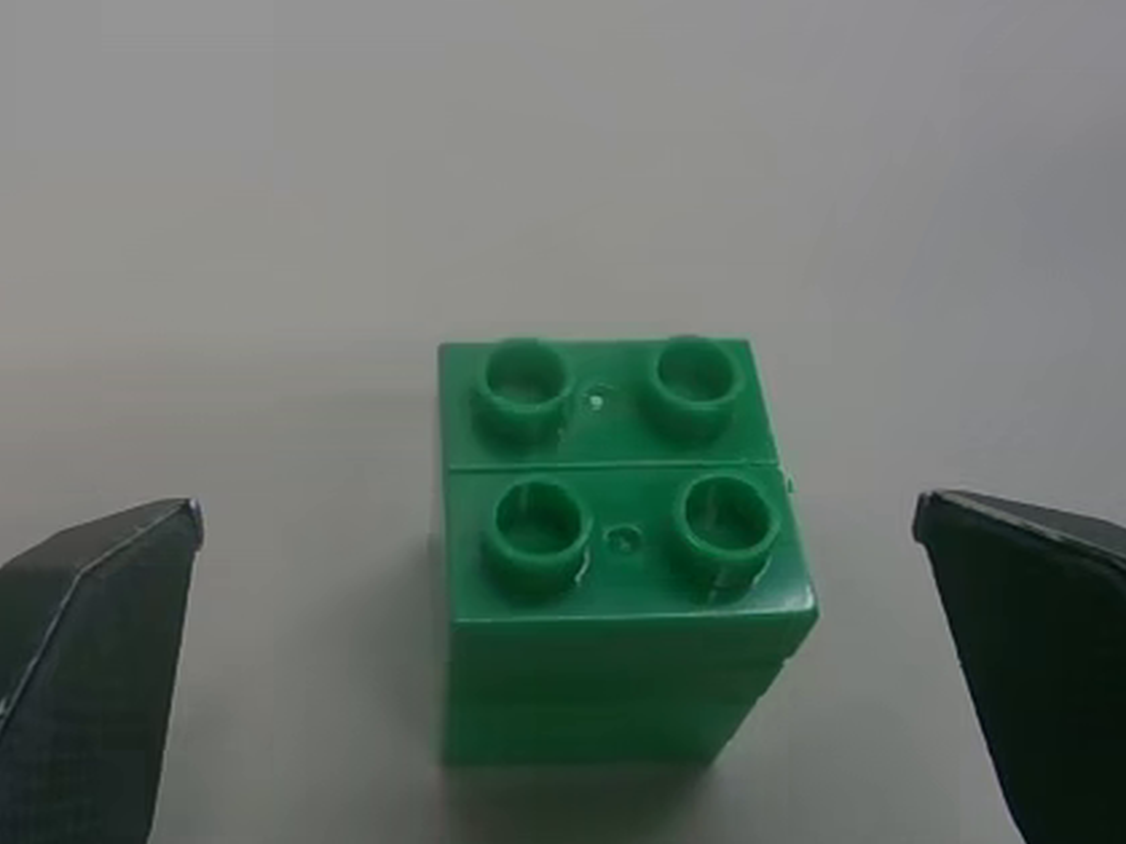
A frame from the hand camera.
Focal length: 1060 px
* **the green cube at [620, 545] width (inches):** 1.2
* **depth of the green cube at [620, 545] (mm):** 93
